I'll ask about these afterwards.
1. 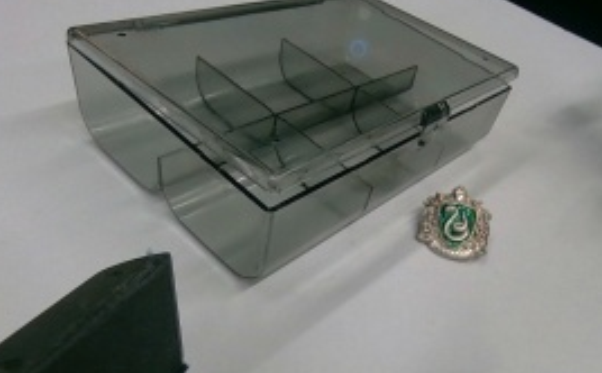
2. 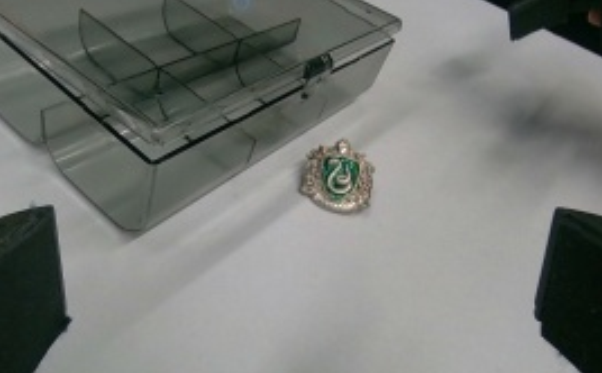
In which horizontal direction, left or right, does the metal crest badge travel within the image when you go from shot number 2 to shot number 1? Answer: Right
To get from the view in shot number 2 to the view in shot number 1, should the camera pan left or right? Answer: Left
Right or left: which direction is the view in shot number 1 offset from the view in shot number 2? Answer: Left
